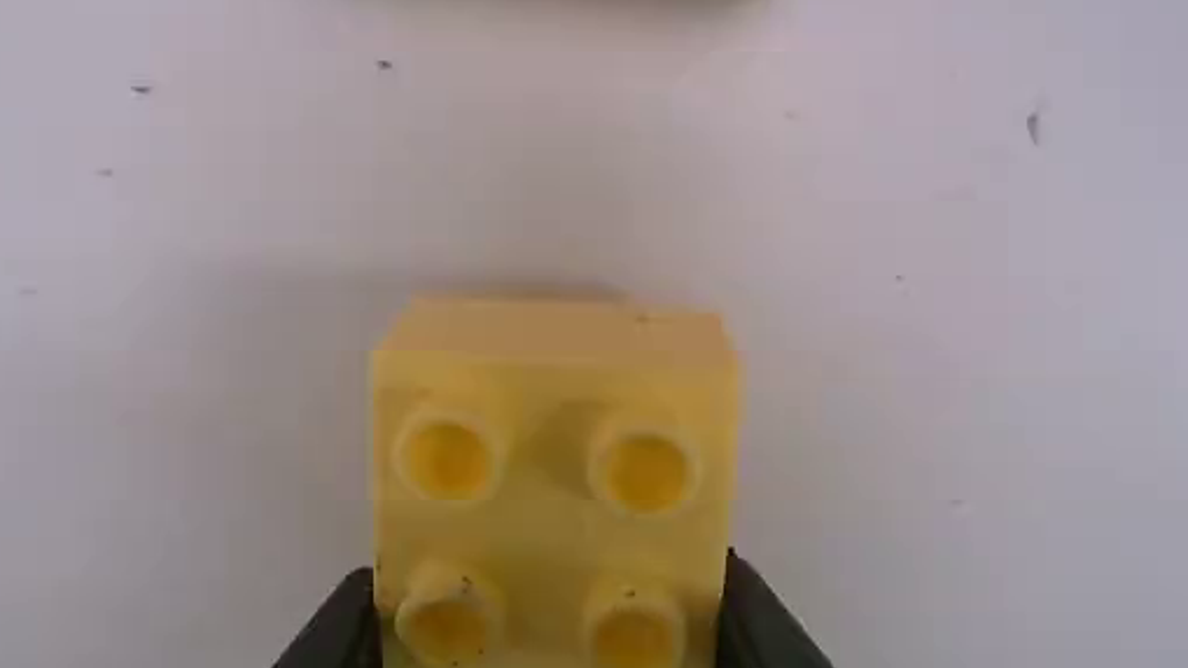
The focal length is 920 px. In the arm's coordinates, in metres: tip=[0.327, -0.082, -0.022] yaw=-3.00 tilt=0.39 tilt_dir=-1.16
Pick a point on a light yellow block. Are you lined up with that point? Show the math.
Light yellow block: at (558, 510)
Going straight down, the gripper lands at: (547, 615)
Error right in the image: about 0.002 m
Error up in the image: about 0.016 m
Image right, in the arm's axes = (cos(yaw), sin(yaw)) = (cos(-3.00), sin(-3.00)) = (-0.990, -0.141)
Image up, in the arm's axes = (-sin(yaw), cos(yaw)) = (0.141, -0.990)
Move = error right * image right + error up * image up = 0.002 * (-0.990, -0.141) + 0.016 * (0.141, -0.990) = (0.000, -0.016) m
New position = tip + move = (0.327, -0.082) + (0.000, -0.016) = (0.327, -0.098) m
Length of the move = sqrt(0.000^2 + (-0.016)^2) = 0.016 m
Lined up (within 0.02 m)? 0.016 < 0.02, so yes
